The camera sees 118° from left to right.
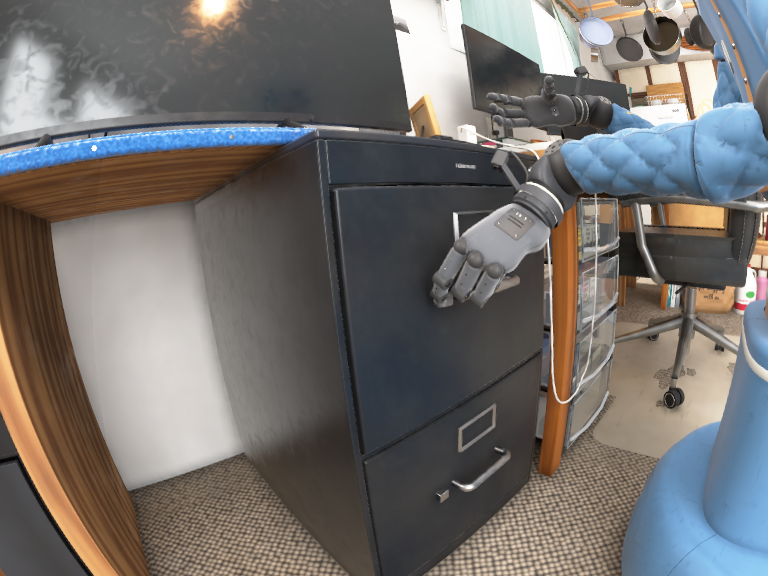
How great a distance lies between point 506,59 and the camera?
129.6 cm

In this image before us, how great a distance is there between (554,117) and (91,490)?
1069mm

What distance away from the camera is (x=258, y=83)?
54.0cm

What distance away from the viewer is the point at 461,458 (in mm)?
552

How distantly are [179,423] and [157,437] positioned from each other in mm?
77

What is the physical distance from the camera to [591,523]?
1.913ft

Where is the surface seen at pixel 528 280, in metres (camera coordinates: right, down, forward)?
(0.251, -0.013, 0.614)

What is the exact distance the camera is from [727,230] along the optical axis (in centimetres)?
78.1

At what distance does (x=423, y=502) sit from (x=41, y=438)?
545mm

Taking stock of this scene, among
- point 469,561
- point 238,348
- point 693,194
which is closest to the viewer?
point 693,194

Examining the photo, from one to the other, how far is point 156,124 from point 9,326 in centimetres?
35.0

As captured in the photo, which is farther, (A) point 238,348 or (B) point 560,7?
(B) point 560,7

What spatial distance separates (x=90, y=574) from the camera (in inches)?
15.83

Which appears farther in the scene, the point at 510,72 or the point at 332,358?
the point at 510,72

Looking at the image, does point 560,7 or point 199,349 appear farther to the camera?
point 560,7

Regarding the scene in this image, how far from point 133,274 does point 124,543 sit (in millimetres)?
602

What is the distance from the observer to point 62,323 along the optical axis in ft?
1.86

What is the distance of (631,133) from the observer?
0.28 metres

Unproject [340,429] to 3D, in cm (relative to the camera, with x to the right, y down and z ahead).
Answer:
(-5.2, 17.0, 42.3)

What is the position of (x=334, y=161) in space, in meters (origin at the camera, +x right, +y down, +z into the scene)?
(-0.050, -0.127, 0.358)

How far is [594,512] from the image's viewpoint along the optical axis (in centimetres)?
61.1

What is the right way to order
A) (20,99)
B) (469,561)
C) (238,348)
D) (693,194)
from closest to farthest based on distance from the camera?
(693,194) < (20,99) < (469,561) < (238,348)

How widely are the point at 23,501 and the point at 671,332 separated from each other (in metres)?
2.33
